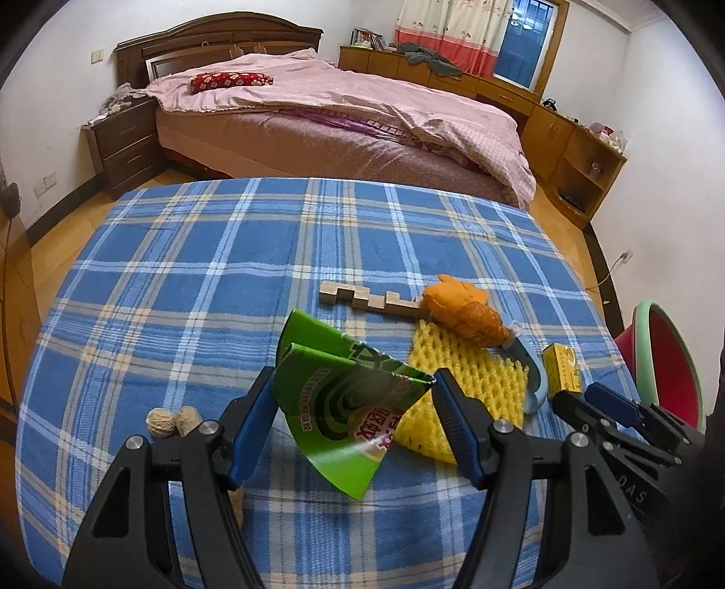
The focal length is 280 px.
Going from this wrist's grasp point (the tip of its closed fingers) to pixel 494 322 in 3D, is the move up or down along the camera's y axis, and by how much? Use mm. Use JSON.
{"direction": "up", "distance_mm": 21}

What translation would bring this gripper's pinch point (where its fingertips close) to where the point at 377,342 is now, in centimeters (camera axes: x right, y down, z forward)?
(1.2, -0.9, 4.0)

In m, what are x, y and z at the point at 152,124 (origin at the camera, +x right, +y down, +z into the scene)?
(-1.171, -0.990, 1.008)

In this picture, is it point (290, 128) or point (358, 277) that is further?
point (290, 128)

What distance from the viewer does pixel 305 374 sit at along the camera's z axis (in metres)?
0.09

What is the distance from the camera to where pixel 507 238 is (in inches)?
10.96

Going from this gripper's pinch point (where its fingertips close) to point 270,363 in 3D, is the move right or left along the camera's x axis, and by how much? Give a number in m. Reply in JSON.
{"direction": "left", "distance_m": 0.050}

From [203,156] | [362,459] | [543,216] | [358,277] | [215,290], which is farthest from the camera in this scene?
[543,216]

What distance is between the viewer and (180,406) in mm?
123

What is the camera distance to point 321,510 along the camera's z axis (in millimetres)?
105

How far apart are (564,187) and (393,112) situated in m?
2.25

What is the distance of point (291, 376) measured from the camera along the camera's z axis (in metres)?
0.09

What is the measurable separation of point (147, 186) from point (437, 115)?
1549 millimetres

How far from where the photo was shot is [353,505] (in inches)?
4.27

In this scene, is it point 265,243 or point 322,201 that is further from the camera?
point 322,201

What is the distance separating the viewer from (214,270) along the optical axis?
18.7 centimetres

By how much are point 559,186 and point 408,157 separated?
2.26 metres

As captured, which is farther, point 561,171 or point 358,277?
point 561,171

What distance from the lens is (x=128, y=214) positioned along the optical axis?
0.712ft

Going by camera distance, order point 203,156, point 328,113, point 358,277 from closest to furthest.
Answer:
point 358,277, point 328,113, point 203,156

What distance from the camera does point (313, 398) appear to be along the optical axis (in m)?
0.10

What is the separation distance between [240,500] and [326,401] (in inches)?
2.79

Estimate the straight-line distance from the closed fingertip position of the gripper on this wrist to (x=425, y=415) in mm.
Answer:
41

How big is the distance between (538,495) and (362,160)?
2.775 ft

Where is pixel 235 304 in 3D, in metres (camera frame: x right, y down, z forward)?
(-0.081, 0.003, 0.172)

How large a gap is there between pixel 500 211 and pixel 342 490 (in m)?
0.36

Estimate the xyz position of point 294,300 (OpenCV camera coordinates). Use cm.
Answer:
(-4.3, 0.1, 18.2)
